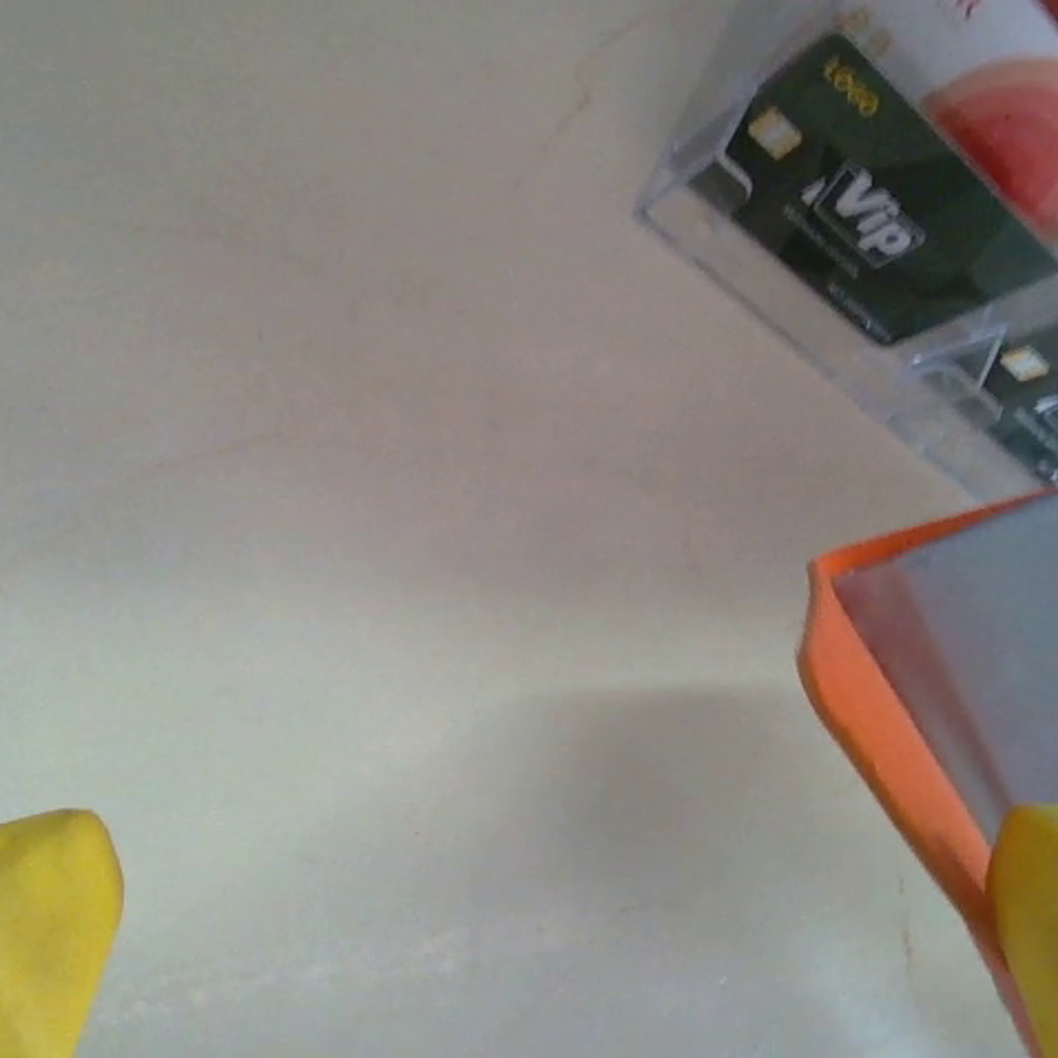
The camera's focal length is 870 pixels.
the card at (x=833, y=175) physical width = 0.052 m
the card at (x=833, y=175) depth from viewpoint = 0.209 m
